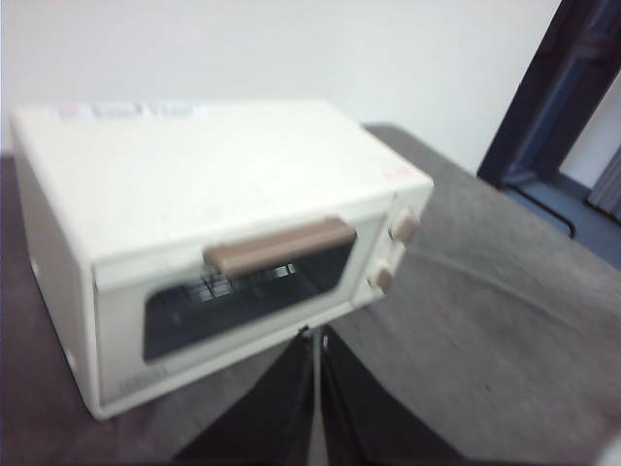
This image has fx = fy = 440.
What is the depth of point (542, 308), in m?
0.713
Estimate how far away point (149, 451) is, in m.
0.387
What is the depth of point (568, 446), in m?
0.505
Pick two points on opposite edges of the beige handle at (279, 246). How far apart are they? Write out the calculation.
Physical size ≈ 2.5 cm
Endpoints: (276, 233), (283, 262)
Apparent size = √((283 − 276)² + (262 − 233)²) = 30 px
